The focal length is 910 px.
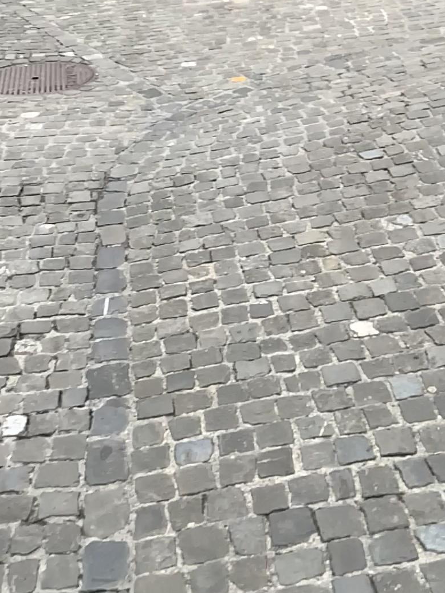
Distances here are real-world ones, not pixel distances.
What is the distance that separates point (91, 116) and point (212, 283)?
1.89 m

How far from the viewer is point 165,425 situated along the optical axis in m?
2.45

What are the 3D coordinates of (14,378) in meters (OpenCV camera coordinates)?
(-0.60, 0.23, 2.69)

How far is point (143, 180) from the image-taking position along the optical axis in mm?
3849

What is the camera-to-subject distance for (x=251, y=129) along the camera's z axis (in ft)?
13.8

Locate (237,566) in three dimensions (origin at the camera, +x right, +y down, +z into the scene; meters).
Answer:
(0.03, 0.57, 1.99)

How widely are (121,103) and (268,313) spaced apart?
227cm

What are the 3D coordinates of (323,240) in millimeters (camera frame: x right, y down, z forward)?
(355, -196, 3186)

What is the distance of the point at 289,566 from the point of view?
6.48ft

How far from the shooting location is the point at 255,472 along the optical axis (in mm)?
2247

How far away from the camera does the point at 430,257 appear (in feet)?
9.79

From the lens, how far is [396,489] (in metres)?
2.13

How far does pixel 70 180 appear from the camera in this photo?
12.9 feet

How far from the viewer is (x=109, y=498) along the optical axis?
223 centimetres
